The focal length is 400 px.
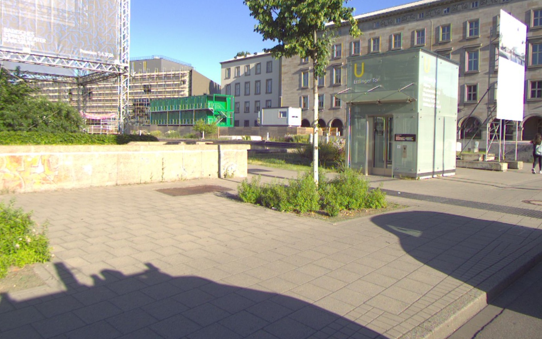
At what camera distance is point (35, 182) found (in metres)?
8.01

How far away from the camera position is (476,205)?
28.1 feet

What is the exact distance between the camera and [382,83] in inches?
562

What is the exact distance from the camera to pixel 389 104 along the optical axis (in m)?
14.3

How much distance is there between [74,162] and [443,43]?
5823 cm

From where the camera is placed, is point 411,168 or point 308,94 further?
point 308,94

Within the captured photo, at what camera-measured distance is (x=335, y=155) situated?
20555 millimetres

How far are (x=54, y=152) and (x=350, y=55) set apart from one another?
430 inches

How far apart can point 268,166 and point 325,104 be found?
57.3m

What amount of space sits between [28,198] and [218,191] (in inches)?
148

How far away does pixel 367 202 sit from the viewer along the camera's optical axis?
27.0 ft

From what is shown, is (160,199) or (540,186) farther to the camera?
(540,186)

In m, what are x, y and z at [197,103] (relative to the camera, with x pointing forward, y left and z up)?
(77.18, 14.52, 12.45)

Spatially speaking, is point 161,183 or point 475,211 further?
point 161,183

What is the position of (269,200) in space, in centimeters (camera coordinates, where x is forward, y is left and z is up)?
(769, 3, -55)

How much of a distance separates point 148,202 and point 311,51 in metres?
4.50

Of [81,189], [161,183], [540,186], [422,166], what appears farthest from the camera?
[422,166]

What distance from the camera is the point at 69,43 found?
46.8 ft

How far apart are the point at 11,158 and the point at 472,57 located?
5833 cm

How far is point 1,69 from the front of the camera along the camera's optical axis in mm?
14202

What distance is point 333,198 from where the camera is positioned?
766 centimetres

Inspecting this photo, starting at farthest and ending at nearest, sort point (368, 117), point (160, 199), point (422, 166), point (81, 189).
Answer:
point (368, 117), point (422, 166), point (81, 189), point (160, 199)

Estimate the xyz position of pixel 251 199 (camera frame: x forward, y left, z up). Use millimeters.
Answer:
(8036, 399, -567)
